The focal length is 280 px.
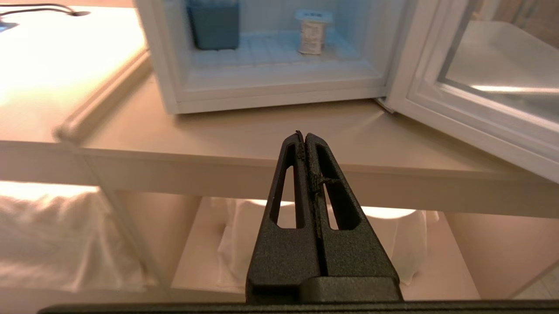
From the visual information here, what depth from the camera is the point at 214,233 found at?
85.2 centimetres

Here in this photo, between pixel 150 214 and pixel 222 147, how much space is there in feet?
1.057

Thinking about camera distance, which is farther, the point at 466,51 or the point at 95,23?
the point at 95,23

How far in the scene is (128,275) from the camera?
0.734 metres

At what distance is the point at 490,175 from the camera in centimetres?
38.5

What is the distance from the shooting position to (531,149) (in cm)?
34.1

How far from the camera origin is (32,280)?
759 mm

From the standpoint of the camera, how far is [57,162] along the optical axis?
1.423 ft

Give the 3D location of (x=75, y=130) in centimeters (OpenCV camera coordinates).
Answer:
(-28.7, -3.9, 39.4)

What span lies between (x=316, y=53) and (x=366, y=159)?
0.226 metres

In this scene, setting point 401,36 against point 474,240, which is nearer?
point 401,36

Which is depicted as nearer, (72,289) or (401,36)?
(401,36)

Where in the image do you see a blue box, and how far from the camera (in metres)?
(213, 23), 0.485 metres

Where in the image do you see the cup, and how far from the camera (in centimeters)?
(312, 34), 48.8 centimeters

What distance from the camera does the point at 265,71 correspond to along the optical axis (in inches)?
18.22

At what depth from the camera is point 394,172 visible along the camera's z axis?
39.2cm

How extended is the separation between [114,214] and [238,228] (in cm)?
27.3

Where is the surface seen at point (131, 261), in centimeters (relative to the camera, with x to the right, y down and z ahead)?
(-39.0, 26.7, 73.7)

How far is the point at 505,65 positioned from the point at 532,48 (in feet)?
0.095
